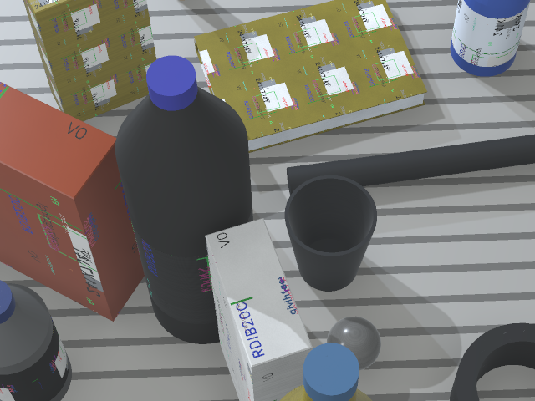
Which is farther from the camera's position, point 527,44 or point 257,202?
point 527,44

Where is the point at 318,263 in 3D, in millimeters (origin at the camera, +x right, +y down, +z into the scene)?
(40, 49, 945)

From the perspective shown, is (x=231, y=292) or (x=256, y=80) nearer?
(x=231, y=292)

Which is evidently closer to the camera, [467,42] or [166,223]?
[166,223]

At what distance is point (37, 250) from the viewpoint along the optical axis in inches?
37.32

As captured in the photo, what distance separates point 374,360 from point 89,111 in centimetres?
34.3

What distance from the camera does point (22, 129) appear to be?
2.781 feet

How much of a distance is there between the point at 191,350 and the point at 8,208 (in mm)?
191

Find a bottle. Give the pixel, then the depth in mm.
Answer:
(182, 191), 778 mm

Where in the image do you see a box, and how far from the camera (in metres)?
[256, 313], 0.790 metres

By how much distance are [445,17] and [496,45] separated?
90mm

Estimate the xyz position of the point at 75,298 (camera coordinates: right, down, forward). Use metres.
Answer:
(-0.157, 0.080, 0.998)

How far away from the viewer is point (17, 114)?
2.800ft

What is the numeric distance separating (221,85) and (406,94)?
16.4 centimetres

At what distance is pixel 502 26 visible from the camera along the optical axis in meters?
1.04

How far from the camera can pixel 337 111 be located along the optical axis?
3.504 feet

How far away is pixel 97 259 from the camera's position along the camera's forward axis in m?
0.90

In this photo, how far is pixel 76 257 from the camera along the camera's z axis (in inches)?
35.97

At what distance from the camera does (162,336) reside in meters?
0.99
